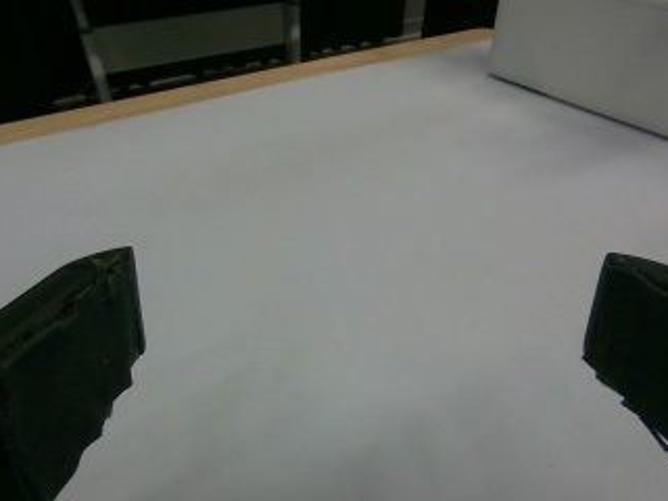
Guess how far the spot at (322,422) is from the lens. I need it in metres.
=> 0.174 m
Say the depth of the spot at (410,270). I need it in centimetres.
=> 24.2 cm
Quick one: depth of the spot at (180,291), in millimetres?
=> 225 mm
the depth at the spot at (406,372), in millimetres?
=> 193 mm
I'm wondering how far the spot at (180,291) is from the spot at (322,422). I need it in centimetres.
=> 10.0 cm
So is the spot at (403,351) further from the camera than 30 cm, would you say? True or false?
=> false
